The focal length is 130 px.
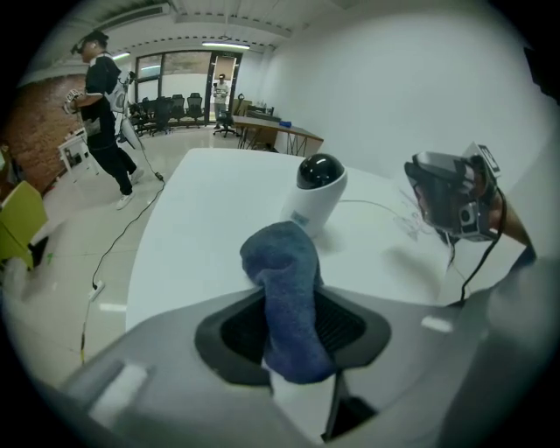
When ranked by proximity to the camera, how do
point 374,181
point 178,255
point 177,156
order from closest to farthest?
1. point 178,255
2. point 374,181
3. point 177,156

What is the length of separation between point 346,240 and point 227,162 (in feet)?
1.095

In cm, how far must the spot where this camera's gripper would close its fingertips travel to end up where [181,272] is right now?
11.6

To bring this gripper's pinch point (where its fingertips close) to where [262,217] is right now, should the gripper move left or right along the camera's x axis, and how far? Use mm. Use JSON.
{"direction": "left", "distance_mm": 44}

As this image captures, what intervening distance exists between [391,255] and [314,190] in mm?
212

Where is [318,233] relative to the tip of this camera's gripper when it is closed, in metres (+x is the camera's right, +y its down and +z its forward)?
(0.041, -0.036, 0.086)

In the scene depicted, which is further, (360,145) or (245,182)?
(360,145)

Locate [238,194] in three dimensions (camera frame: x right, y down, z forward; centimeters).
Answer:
(-8.5, -4.8, 22.8)

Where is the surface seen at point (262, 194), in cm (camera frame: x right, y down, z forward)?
(-4.5, -5.1, 24.6)

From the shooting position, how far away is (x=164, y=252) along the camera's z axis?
0.387ft

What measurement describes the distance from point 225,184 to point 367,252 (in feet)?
0.959

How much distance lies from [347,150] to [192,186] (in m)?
1.363

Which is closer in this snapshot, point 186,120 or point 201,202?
point 201,202

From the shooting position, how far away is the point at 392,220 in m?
0.322

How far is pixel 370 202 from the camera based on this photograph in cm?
35.9

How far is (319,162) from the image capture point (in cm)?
13.8

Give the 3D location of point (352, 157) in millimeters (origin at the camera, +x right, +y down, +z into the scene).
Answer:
(630, -604, 1104)

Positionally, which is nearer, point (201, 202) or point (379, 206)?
point (201, 202)

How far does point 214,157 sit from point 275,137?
276.3 cm

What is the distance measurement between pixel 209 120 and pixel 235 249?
17.598 ft

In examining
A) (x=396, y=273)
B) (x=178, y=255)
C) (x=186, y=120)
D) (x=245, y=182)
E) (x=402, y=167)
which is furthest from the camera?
(x=186, y=120)

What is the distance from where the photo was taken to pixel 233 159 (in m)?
0.335

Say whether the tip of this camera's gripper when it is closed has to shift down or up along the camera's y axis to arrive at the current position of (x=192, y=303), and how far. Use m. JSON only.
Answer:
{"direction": "down", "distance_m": 0.023}

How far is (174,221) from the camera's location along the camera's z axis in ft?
0.493

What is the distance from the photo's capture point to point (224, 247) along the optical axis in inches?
5.86

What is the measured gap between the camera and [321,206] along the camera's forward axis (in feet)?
0.505

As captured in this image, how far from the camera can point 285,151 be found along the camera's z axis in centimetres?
222.3
